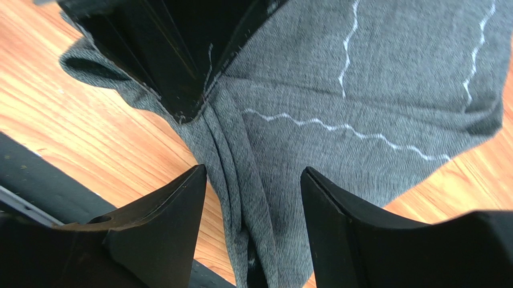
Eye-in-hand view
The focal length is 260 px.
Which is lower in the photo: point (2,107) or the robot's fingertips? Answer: the robot's fingertips
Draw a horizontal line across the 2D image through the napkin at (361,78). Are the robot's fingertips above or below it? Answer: below
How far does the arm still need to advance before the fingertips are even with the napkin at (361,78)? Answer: 2.7 inches
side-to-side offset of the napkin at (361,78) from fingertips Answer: 3.0 inches right
